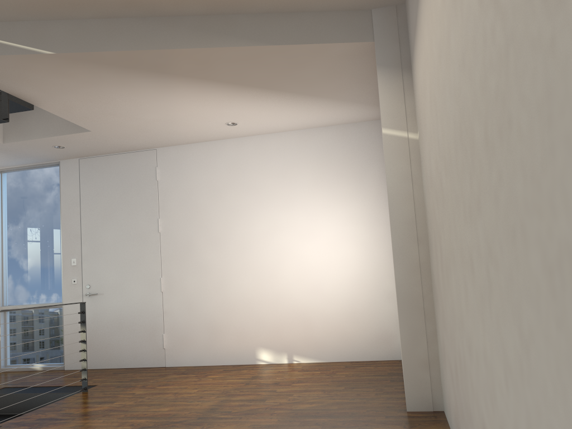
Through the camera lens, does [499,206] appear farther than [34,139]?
No

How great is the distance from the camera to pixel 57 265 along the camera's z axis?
5.28 metres

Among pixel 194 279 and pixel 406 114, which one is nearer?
pixel 406 114

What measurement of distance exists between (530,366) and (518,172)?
1.07 ft

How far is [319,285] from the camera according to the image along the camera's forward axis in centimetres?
461

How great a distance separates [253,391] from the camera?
3552 mm

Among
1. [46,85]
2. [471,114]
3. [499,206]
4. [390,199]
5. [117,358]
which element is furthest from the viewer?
[117,358]

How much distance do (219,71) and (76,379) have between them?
10.1 feet

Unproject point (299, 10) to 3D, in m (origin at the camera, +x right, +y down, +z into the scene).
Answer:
(0.08, -1.32, 3.00)

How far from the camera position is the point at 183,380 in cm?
413

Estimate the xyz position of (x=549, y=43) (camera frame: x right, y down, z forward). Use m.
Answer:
(0.33, -0.23, 0.61)

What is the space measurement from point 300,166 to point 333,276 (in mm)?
1088

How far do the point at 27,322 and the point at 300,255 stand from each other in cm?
309

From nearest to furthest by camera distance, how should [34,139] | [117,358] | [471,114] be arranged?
[471,114] < [34,139] < [117,358]

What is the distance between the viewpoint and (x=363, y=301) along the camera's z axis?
4511 millimetres

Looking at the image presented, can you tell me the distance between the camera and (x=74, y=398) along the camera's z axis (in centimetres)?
372

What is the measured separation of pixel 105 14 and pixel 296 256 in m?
2.61

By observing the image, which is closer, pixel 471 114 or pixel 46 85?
pixel 471 114

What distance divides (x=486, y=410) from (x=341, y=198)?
3385mm

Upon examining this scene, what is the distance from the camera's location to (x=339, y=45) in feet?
10.0

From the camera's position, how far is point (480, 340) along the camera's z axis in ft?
4.35

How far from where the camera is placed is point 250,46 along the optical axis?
2.99 m

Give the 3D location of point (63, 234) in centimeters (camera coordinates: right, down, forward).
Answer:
(-235, 7, 522)
